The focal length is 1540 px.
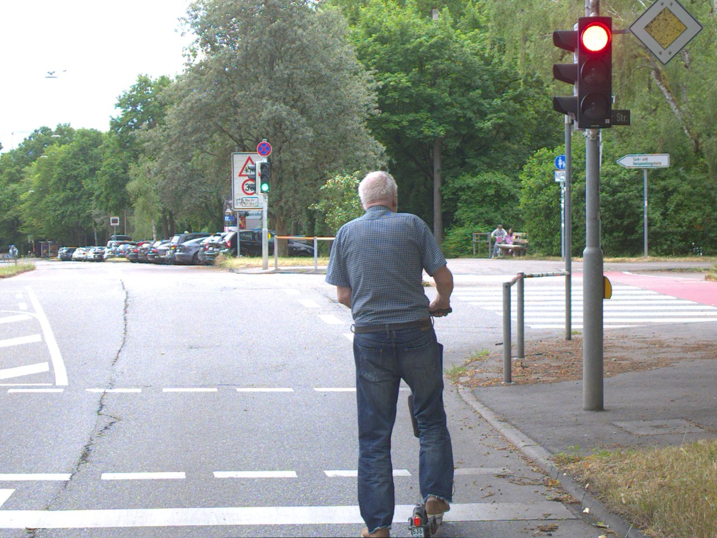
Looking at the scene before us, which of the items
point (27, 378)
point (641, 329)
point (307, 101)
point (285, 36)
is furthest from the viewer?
point (307, 101)

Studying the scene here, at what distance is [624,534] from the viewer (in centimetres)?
779

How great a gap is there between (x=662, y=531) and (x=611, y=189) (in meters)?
32.4

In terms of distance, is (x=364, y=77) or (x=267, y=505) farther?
(x=364, y=77)

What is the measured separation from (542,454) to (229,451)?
216cm

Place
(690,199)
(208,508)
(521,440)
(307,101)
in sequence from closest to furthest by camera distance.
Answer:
(208,508) → (521,440) → (690,199) → (307,101)

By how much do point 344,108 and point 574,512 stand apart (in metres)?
43.5

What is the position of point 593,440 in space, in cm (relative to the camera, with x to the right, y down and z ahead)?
(164, 119, 1080)

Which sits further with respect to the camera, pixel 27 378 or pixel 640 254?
pixel 640 254

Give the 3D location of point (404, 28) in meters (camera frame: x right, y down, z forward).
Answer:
(1.83, -9.53, 61.32)

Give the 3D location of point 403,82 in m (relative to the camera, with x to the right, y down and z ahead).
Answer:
(1.76, -7.29, 60.46)

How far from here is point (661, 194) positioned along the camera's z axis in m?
43.7

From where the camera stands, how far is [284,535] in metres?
7.79

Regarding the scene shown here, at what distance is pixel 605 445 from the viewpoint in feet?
34.6

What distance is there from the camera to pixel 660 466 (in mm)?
8622

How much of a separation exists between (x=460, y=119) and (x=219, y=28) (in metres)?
11.5

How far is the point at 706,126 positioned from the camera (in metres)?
45.3

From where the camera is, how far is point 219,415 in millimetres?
12651

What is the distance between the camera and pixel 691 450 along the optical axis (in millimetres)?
10183

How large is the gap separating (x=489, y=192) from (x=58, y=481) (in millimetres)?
52095

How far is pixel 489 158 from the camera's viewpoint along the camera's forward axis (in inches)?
2440

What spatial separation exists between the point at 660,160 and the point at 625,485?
34460mm

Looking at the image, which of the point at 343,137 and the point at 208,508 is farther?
the point at 343,137
